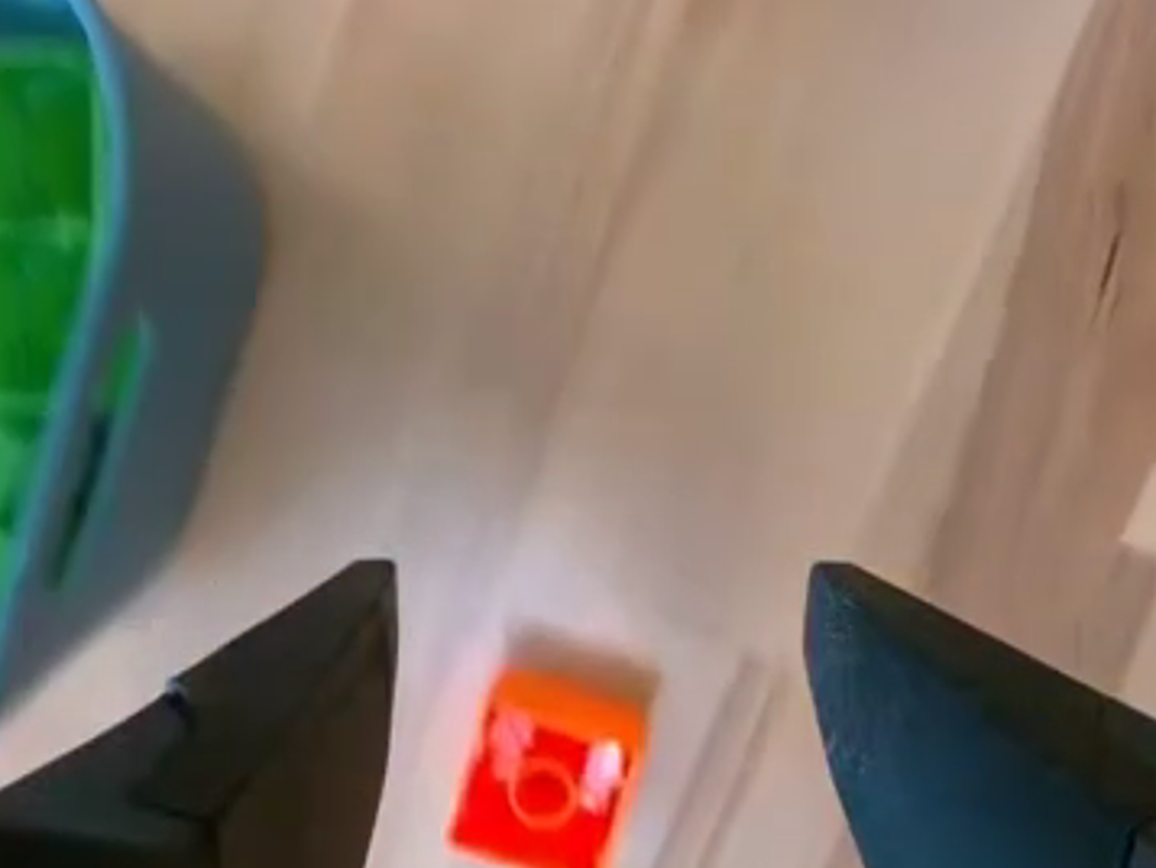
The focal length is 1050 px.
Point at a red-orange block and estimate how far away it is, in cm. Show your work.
Position in the image: (555, 782)
Edge pixels: (473, 752), (626, 796)
Size in pixels = sqrt((626 - 473)**2 + (796 - 752)**2) = 159 px
Real size ~ 3.0 cm
Distance = focal length * real size / size in pixels = 1050 * 3.0 / 159 = 19.8 cm
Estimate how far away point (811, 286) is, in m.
0.20
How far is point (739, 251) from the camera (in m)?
0.20
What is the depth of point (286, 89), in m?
0.22
